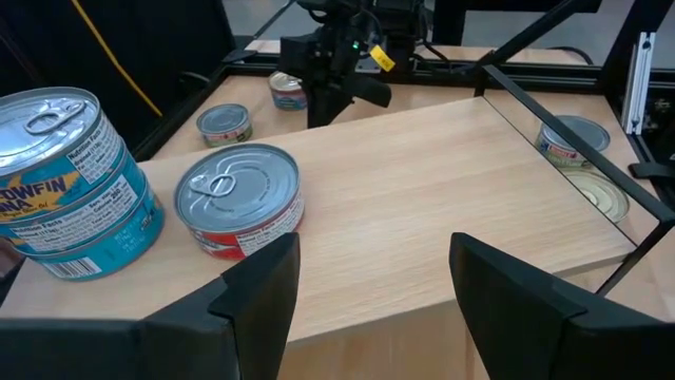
How far is the tin @ column 237, row 201 from me, looking through this camera in cm? Round it. Don't use digits. Answer: twenty-three centimetres
Checking: how far is point column 542, row 187 from my camera right now in cm? Round it. Don't use digits. Answer: twenty-seven centimetres
Can you tell how far point column 592, row 178 is from the camera in cm? Round it. Don't use digits. Answer: forty-two centimetres
Which one is more distant from the lens: point column 354, row 122 or point column 171, row 41? Answer: point column 171, row 41
Estimate the camera's range to point column 365, row 323. (in cm) Round it. Don't use digits. Answer: twenty centimetres
Compare the depth of point column 188, row 115 and point column 225, row 19; which is closer to the camera? Answer: point column 188, row 115
dist the tin @ column 237, row 201 to point column 225, row 19 in cm? Round it. Don't use digits. Answer: one hundred seventy-nine centimetres
